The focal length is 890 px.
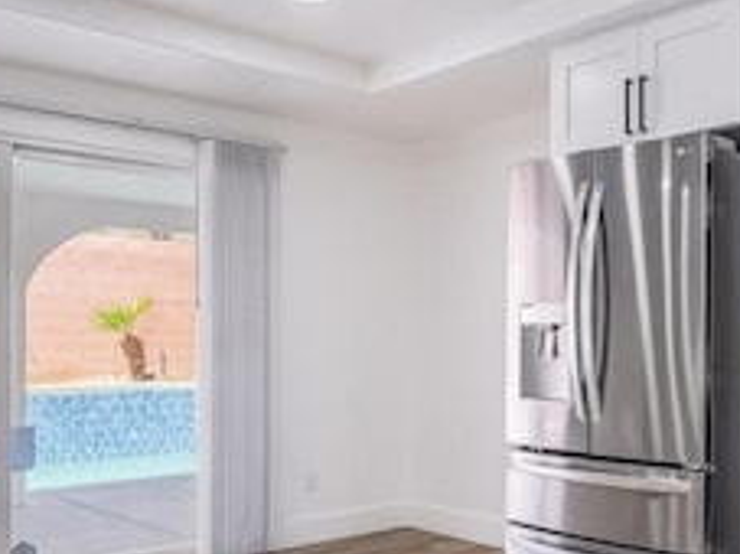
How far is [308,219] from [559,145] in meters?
2.12

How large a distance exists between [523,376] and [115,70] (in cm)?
247

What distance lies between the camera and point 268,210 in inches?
209

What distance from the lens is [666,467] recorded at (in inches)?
116

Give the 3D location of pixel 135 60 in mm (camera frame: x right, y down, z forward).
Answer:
(-954, -951, 4555)

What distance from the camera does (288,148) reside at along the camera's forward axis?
548cm

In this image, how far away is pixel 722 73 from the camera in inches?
120

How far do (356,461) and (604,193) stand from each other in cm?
289

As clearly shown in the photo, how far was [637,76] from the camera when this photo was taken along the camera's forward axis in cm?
334

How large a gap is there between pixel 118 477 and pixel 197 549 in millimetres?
614

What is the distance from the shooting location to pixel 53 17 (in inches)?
160

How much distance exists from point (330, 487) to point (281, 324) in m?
1.01

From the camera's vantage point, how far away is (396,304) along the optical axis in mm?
5778

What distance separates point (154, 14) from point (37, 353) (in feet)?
5.66

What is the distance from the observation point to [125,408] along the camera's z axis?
5278mm

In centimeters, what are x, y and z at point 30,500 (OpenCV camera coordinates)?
(-151, 109, 485)

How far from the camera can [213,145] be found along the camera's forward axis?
5.21 meters

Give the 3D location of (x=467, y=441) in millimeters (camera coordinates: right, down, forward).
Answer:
(598, 975, 5287)
